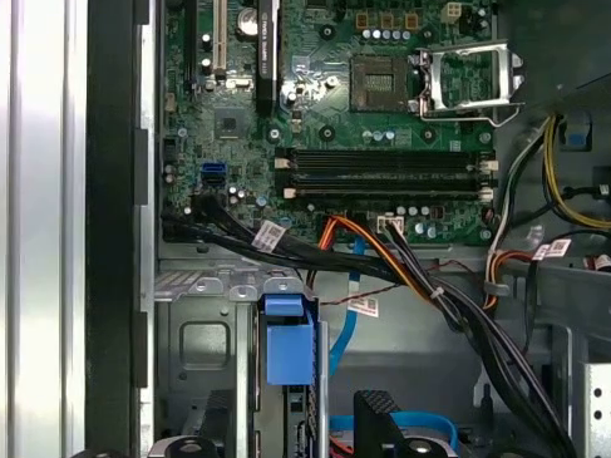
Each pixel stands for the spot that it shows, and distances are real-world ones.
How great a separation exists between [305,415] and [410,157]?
0.209 meters

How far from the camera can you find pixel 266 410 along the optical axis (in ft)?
0.741

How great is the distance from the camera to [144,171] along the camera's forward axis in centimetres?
20.3

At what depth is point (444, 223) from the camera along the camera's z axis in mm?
377

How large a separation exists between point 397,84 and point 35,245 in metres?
0.295

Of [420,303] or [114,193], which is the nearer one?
[114,193]

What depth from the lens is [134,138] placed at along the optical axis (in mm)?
202

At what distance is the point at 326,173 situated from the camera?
1.176ft

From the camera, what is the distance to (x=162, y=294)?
0.221 meters

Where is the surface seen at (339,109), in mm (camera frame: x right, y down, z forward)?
(24, -88, 368)

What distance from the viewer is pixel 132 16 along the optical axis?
197mm

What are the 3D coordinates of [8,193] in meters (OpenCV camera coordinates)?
(-0.224, -0.026, 0.356)

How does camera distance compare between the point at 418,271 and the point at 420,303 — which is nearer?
the point at 418,271

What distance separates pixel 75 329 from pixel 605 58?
1.249 feet

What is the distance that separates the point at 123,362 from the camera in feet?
0.647

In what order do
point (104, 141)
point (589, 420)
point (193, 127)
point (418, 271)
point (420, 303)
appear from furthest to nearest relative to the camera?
1. point (420, 303)
2. point (193, 127)
3. point (418, 271)
4. point (589, 420)
5. point (104, 141)

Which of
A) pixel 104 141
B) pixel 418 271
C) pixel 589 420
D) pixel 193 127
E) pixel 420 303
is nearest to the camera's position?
pixel 104 141

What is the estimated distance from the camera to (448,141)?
14.87 inches

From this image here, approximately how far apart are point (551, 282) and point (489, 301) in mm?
53

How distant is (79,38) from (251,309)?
0.889 ft

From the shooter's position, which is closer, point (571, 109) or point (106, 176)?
point (106, 176)

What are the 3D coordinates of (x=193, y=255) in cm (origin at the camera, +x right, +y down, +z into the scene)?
(-8.2, 1.9, 36.2)

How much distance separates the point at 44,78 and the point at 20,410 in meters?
0.252
